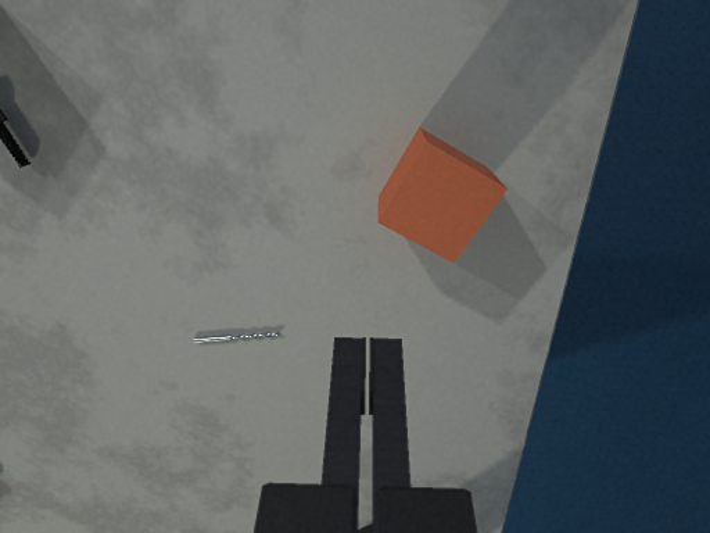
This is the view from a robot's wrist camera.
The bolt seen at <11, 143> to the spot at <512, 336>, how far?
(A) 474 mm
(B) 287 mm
B
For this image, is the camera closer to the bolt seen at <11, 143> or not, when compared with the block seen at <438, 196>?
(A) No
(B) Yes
A
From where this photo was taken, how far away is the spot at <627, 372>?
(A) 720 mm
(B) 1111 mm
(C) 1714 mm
B
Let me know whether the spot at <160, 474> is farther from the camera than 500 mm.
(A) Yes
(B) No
B
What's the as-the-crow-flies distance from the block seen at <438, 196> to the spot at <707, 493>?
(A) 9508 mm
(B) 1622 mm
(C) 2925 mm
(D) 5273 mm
B
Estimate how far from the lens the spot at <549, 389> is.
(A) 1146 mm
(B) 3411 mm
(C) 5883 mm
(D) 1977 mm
A
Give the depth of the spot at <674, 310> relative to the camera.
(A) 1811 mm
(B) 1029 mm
B
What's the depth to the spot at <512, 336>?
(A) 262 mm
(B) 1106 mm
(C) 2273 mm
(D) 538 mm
A
